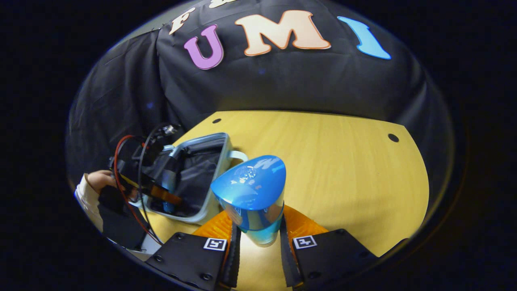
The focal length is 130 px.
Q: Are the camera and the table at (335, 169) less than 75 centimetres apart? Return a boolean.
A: True
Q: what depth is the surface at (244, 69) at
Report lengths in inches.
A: Maybe 19.9 inches.
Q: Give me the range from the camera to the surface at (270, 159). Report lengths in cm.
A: Depth: 8.2 centimetres.
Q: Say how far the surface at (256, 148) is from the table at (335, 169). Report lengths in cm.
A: Straight line: 26.5 centimetres.
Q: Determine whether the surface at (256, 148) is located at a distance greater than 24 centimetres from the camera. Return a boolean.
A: True
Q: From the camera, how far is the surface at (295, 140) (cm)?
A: 43.3 centimetres or so.
